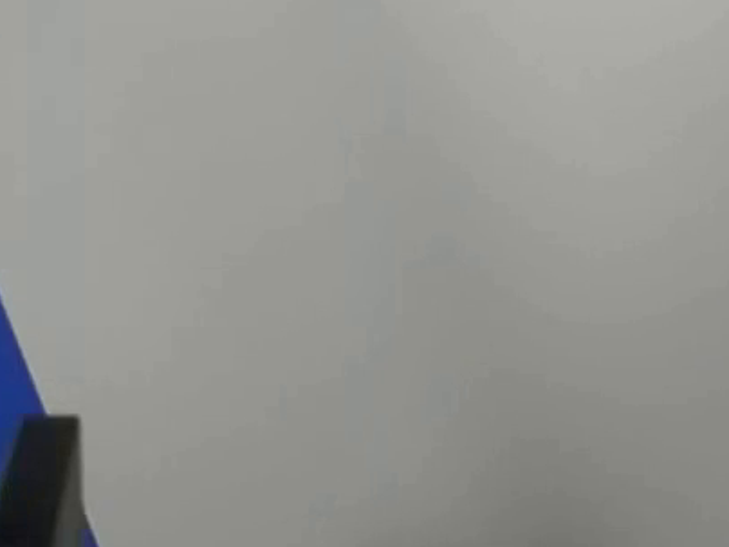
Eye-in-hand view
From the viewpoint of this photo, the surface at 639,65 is 0.401 m away.
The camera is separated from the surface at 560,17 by 0.404 m.
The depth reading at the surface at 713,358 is 0.397 m.
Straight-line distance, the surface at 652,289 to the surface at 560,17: 0.084 m.
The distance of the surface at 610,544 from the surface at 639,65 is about 0.139 m.
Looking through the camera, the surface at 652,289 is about 0.399 m away.
